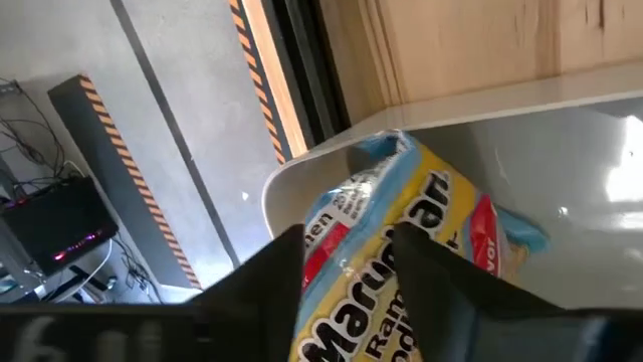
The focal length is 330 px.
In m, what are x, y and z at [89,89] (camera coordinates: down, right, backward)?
(-0.505, -1.260, -1.736)

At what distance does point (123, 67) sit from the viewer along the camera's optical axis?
5.015ft

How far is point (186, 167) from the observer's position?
5.446 feet

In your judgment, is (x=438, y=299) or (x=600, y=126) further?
(x=600, y=126)

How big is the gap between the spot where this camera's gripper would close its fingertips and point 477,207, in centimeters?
4.7

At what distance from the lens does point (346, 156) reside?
0.138 metres

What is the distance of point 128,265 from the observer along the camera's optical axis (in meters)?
2.602

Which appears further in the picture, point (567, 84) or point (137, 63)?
point (137, 63)

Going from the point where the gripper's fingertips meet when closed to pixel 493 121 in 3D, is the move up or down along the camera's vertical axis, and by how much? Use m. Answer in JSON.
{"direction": "up", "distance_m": 0.047}

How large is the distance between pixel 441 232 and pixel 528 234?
0.077 metres

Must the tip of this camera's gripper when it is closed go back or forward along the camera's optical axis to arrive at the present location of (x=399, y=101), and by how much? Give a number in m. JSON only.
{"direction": "forward", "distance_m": 0.050}

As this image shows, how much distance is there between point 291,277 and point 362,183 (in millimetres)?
41

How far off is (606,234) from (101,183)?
2576 mm

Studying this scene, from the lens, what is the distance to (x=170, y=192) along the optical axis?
1.831 meters

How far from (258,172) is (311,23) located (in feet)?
4.315

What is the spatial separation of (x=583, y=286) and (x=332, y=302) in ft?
0.463

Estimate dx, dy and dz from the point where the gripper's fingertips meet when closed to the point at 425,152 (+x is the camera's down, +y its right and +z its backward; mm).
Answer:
(-30, 25, -3)

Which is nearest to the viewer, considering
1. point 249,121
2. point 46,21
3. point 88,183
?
point 249,121

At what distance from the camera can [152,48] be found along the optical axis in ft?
4.555

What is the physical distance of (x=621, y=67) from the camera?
4.60 inches

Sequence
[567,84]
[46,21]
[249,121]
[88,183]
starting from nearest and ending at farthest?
1. [567,84]
2. [249,121]
3. [46,21]
4. [88,183]

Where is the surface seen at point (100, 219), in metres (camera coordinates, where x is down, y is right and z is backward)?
(0.259, -1.604, -2.324)

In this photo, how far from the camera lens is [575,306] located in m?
0.163

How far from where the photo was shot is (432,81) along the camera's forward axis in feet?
0.488

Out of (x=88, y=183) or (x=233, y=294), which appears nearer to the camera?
(x=233, y=294)

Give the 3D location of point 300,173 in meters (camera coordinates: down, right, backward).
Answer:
(-0.004, -0.009, -0.130)
